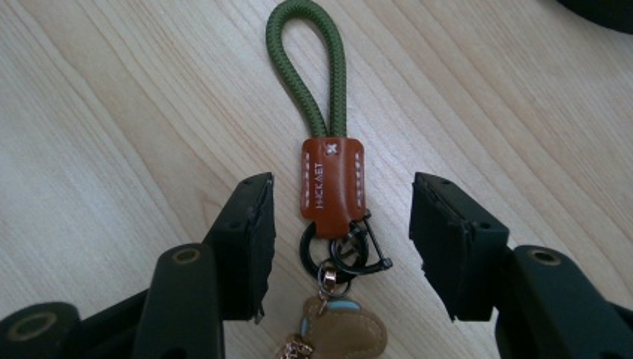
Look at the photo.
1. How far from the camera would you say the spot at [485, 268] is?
The depth is 7.2 cm.
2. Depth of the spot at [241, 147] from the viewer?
Its depth is about 14.0 cm.
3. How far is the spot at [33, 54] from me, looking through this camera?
That's 14.0 cm.
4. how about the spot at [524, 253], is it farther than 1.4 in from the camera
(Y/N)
Y
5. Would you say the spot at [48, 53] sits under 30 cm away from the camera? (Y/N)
Y
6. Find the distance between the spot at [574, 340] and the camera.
I'd say 4.7 cm.
